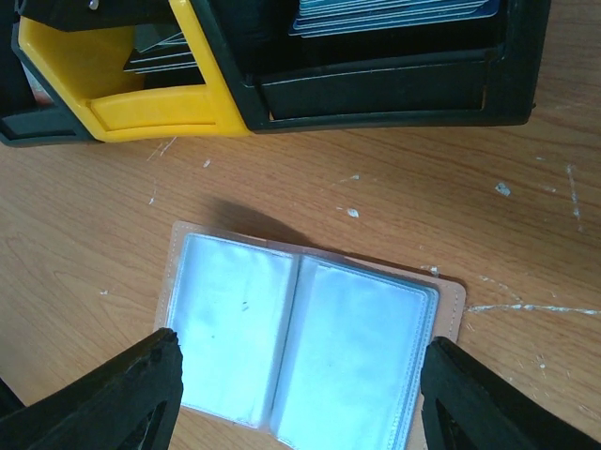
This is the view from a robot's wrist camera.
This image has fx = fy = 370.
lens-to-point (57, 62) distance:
197 millimetres
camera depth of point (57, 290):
302 millimetres
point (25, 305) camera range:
323 millimetres
